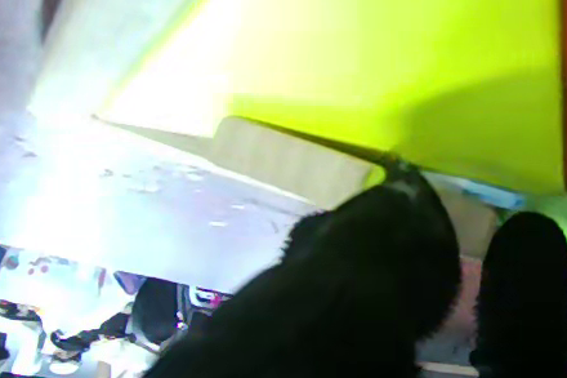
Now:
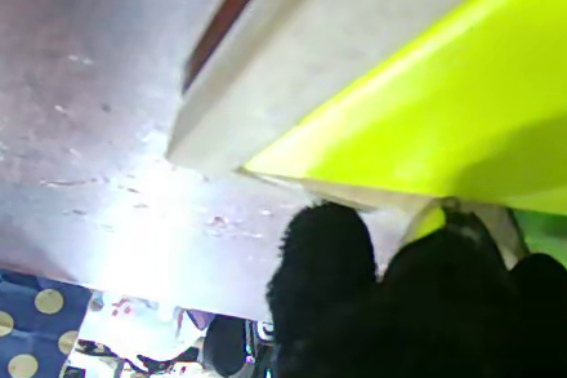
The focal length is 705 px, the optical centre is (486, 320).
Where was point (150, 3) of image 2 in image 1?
out of view
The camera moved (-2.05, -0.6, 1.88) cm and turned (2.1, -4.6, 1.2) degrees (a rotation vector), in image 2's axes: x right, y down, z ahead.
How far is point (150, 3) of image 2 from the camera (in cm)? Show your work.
Match in image 1: out of view, so can't triangulate
Depth ≈ 8.2 cm
